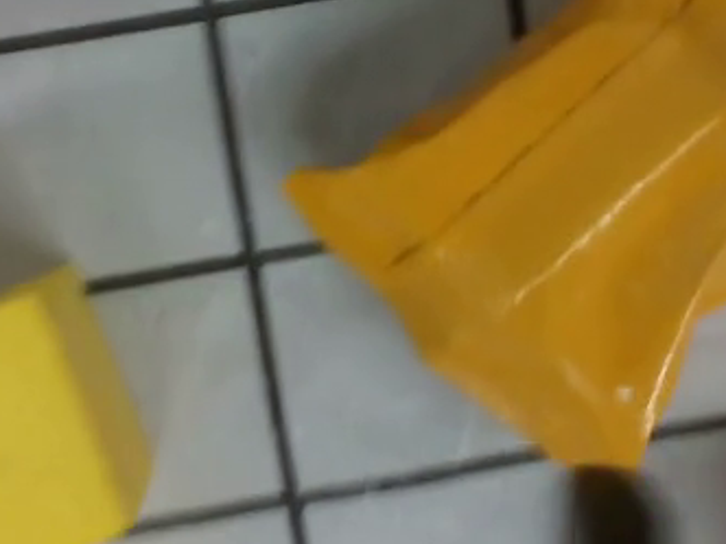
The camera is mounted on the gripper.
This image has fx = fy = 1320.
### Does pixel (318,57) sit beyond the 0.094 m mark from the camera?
Yes

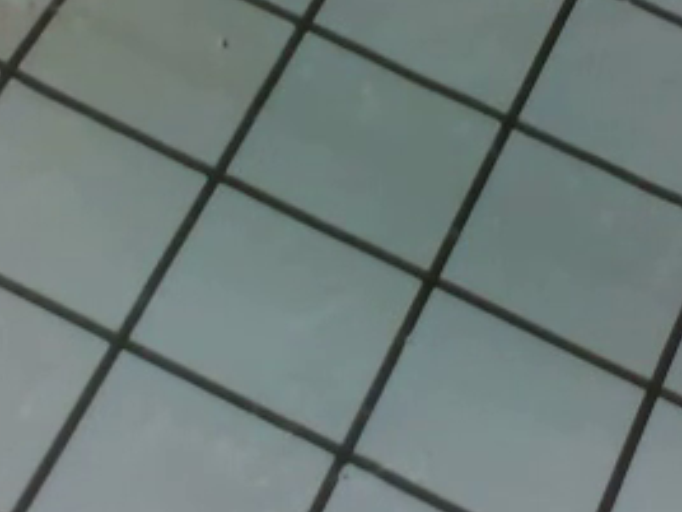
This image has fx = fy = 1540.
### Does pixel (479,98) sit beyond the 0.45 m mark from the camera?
No

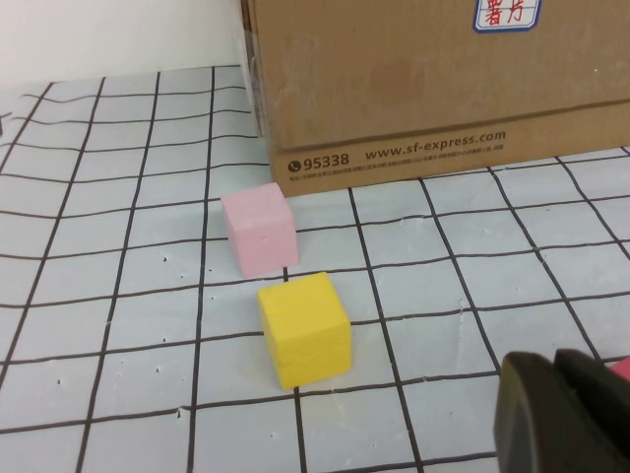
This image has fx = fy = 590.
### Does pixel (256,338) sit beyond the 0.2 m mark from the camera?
Yes

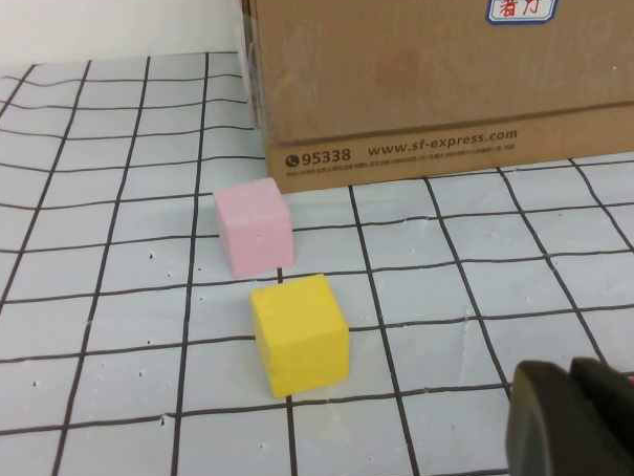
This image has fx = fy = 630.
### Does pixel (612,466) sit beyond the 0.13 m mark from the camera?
No

